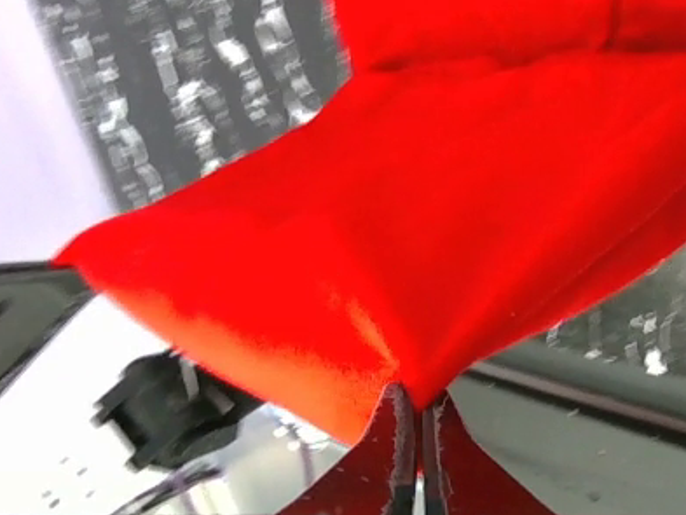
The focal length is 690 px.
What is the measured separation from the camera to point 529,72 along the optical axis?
0.294 meters

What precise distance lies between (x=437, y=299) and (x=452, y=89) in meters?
0.176

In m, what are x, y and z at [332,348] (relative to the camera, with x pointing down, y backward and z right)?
(0.023, -0.177, -0.002)

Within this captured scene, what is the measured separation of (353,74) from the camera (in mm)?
399

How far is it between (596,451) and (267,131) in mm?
308

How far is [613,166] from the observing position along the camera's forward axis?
0.186 meters

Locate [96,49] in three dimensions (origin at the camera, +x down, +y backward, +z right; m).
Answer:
(-0.183, -0.652, -0.216)

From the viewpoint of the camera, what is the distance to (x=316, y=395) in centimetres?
17.7

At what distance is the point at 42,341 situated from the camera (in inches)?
12.18

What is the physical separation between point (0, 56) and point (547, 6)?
0.616 meters

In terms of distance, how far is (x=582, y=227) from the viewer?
178 mm

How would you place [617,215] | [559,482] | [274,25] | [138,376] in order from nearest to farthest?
1. [617,215]
2. [559,482]
3. [274,25]
4. [138,376]

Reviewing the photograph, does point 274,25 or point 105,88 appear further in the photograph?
point 105,88

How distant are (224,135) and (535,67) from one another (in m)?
0.305

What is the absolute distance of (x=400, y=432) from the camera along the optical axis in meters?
0.110

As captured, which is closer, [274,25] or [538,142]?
[538,142]

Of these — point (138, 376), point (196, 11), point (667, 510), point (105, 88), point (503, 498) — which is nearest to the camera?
point (503, 498)

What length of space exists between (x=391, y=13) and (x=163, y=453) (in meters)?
0.364

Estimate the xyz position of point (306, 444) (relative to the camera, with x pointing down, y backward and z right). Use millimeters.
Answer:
(184, -669, -35)

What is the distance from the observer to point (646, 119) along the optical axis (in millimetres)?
202

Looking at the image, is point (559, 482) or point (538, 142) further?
point (559, 482)

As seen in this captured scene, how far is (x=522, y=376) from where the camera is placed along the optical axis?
40.5 centimetres

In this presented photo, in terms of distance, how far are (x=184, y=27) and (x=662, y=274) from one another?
0.386 metres
